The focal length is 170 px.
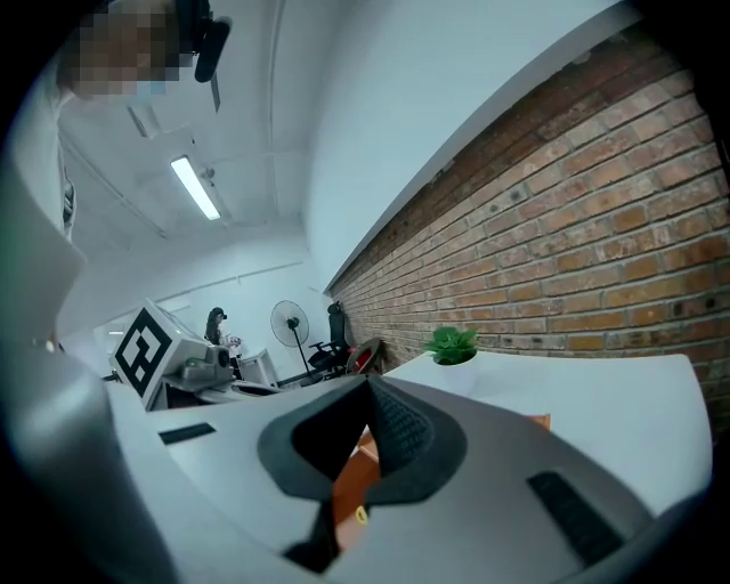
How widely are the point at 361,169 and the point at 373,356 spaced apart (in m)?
1.332

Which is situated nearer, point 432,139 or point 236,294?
point 432,139

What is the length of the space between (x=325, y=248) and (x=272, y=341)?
6.369 ft

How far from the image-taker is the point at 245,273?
2759mm

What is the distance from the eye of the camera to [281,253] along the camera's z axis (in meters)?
3.039

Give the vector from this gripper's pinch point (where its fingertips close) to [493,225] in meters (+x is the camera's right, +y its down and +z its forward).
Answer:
(0.441, -0.282, 0.388)

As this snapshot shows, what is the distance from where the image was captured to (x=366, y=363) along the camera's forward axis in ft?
4.280

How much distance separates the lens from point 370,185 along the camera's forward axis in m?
0.865

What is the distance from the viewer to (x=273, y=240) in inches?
118.85

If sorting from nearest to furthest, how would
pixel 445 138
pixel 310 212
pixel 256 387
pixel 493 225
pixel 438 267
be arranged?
pixel 256 387 < pixel 445 138 < pixel 493 225 < pixel 438 267 < pixel 310 212

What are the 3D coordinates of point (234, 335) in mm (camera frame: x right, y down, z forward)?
(-2320, 772, 2529)

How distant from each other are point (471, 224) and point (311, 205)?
222.9 centimetres

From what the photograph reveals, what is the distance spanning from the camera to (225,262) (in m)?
2.644

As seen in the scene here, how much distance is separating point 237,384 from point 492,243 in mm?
737

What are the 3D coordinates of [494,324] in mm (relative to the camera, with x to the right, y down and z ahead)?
(496, 128, 578)

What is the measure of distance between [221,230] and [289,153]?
2115 millimetres

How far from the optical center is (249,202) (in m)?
2.437

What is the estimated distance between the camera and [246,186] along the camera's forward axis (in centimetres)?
209.3

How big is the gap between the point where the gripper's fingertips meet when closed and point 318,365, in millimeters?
2364

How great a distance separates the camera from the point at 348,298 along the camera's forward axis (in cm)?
223.5

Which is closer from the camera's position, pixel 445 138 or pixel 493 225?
pixel 445 138

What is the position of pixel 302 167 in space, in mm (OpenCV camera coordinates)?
(-936, -1815, 2101)

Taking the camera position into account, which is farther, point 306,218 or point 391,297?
point 306,218

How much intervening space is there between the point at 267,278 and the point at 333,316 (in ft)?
4.767

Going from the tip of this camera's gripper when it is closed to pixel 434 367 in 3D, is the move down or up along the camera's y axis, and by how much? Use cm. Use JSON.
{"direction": "down", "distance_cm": 21.2}

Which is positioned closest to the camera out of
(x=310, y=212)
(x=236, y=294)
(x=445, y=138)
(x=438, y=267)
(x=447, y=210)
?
(x=445, y=138)

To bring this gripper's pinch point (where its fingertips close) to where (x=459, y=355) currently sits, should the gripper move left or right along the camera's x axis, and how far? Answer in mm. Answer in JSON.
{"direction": "right", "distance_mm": 210}
